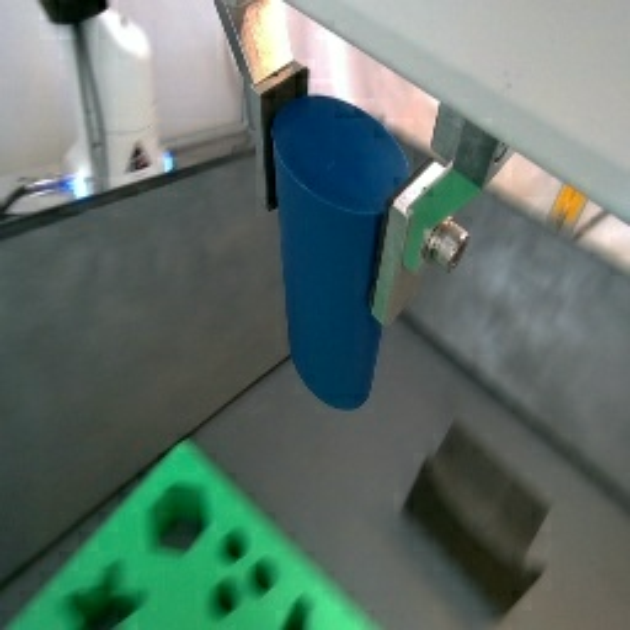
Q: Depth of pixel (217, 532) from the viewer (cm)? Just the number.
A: 33.3
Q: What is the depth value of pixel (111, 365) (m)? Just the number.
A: 0.391
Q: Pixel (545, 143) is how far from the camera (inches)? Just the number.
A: 2.5
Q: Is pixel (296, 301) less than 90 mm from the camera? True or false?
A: false
